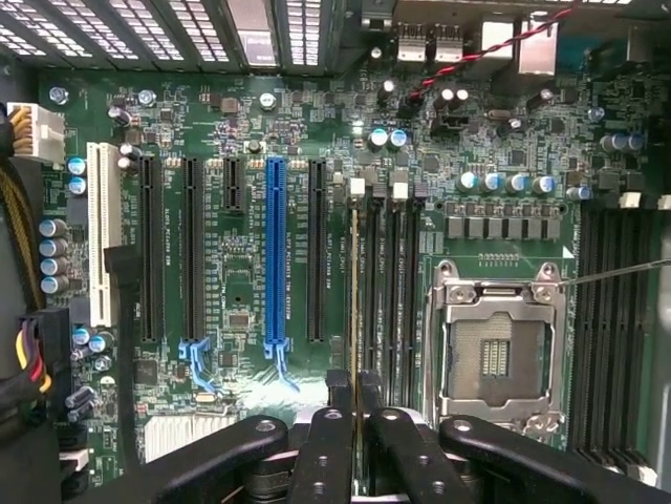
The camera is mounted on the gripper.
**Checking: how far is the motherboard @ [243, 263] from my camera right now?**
21.0cm

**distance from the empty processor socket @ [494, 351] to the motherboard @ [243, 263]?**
14.0cm

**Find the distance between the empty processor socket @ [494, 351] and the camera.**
21.9cm

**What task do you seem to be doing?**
I seem to be inserting a memory stick into a slot on a computer's motherboard, or removing it.

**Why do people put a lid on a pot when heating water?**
A lid traps heat and steam, so the water boils sooner.

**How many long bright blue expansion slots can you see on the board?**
One

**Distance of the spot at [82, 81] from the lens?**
19.9cm

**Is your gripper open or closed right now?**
My gripper is nearly closed, with its fingers pinched around a thin upright stick.

